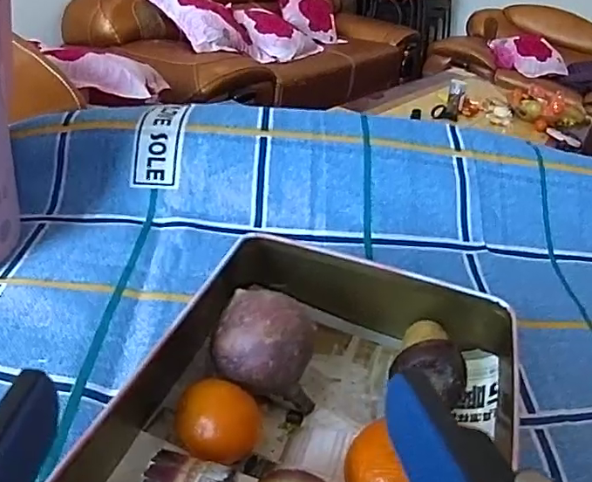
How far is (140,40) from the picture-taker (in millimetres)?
2149

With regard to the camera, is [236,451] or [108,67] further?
[108,67]

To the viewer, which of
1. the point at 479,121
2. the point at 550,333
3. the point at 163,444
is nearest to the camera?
the point at 163,444

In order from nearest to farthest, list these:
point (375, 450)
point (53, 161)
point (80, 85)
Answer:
point (375, 450), point (53, 161), point (80, 85)

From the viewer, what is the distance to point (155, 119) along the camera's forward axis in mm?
391

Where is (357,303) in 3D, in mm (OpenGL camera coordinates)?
(34, -34, -291)

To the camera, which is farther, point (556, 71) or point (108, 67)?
point (556, 71)

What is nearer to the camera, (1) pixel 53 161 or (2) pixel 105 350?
(2) pixel 105 350

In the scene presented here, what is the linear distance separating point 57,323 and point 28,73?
2.795ft

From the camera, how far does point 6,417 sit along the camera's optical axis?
8.6cm

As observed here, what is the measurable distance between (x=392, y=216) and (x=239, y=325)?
7.80 inches

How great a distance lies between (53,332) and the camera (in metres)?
0.261

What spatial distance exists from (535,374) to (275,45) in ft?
7.661

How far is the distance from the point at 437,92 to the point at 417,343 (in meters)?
1.880

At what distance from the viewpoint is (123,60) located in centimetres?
138.6

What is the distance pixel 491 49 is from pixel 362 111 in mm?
2008

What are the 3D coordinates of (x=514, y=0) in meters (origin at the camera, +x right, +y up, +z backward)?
(1.774, 1.846, -3.637)

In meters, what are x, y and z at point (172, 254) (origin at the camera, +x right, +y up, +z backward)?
(-0.080, -0.009, -0.339)

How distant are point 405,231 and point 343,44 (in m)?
2.771

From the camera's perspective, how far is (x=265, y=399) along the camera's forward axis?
0.807 feet

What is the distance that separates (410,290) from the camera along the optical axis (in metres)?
0.275

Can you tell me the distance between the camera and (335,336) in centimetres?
29.0

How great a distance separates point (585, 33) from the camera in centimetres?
321.2
